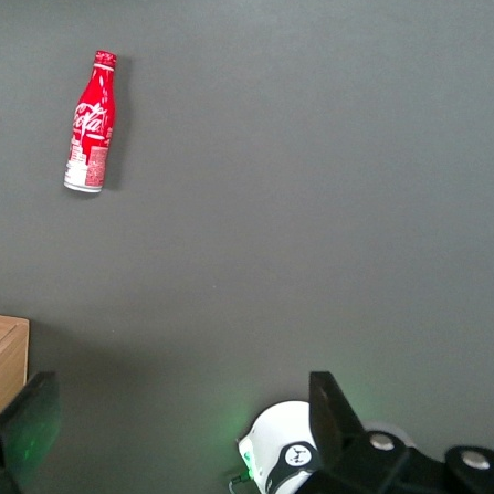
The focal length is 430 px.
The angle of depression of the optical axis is 74 deg.
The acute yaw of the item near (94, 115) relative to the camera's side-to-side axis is 77 deg.
